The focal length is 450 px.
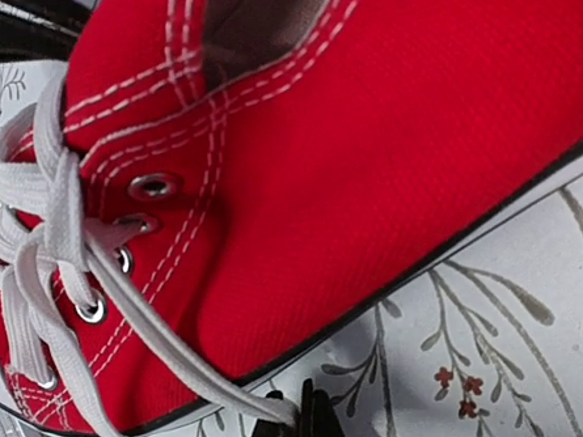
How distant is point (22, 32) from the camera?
0.101 meters

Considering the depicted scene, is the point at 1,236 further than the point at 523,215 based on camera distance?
Yes

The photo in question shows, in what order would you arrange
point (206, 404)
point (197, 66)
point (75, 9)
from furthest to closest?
1. point (75, 9)
2. point (206, 404)
3. point (197, 66)

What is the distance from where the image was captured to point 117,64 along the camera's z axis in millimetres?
61

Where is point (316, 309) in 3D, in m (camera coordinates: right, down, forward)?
(0.003, 0.013, 0.062)

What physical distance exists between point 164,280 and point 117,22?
0.046 meters

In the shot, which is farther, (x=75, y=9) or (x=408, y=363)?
(x=75, y=9)

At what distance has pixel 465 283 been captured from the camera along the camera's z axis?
80 mm

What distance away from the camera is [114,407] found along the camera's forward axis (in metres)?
0.097

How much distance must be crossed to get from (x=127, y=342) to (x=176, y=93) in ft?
0.198

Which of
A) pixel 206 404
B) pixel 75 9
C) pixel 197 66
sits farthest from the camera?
pixel 75 9

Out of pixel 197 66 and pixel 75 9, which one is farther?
pixel 75 9

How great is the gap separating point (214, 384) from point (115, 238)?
3.1cm

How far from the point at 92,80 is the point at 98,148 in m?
0.011

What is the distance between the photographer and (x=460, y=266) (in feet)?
0.263

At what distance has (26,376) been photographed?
0.351 ft

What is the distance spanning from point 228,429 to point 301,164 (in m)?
0.089

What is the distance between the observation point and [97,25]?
0.202 feet

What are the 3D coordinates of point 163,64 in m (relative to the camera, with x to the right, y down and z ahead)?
(-0.019, -0.022, 0.060)

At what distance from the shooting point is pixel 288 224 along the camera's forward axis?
6.3cm

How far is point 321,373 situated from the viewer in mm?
98

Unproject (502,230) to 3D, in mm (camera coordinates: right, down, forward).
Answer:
(38, 3, 75)

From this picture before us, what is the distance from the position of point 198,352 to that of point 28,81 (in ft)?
0.583
